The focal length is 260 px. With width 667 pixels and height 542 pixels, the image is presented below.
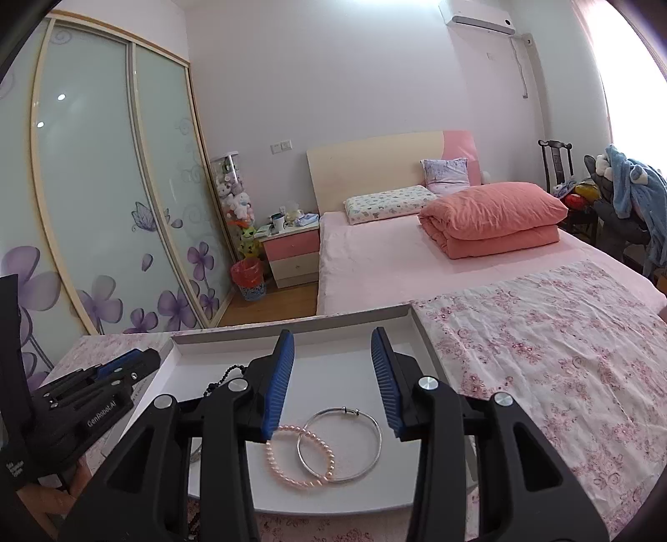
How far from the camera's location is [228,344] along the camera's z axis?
0.299 m

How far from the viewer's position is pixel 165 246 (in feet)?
4.419

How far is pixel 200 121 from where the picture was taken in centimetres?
178.4

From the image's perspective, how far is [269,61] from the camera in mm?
1594

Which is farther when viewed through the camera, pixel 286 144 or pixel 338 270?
pixel 286 144

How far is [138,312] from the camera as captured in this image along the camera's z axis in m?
1.028

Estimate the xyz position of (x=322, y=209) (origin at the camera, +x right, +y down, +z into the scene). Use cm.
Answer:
(-9.2, -50.7, 207.9)

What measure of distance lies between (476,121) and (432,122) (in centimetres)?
47.3

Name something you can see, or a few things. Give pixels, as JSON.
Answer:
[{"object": "pink pearl bracelet", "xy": [288, 475]}, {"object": "silver bangle", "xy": [367, 450]}]

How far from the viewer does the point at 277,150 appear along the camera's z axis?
194.9cm

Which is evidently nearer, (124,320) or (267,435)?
(267,435)

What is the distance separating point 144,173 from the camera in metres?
1.151

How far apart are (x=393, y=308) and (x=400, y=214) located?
1494 millimetres

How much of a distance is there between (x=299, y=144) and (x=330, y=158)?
0.289 meters

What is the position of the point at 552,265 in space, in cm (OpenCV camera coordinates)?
(91.2, -2.1, 77.7)

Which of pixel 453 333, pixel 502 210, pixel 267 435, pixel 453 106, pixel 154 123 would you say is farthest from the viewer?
pixel 453 106

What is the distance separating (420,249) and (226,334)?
106.4 centimetres

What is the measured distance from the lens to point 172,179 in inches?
56.97
